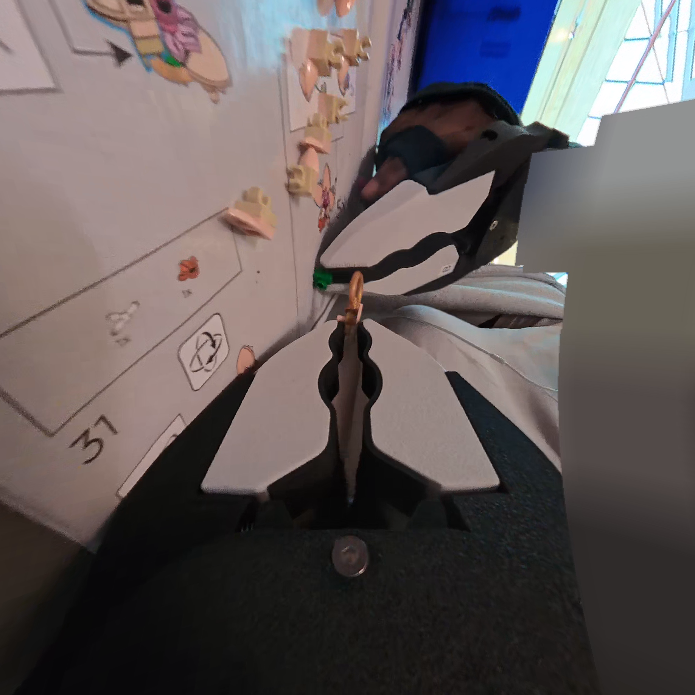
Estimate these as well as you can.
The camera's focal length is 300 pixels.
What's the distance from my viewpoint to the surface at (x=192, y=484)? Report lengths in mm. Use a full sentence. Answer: The range from the camera to the surface at (x=192, y=484) is 66 mm.
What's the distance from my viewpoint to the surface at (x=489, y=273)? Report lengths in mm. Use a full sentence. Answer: The range from the camera to the surface at (x=489, y=273) is 349 mm.
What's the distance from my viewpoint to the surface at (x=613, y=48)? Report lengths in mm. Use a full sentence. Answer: The range from the camera to the surface at (x=613, y=48) is 3842 mm.
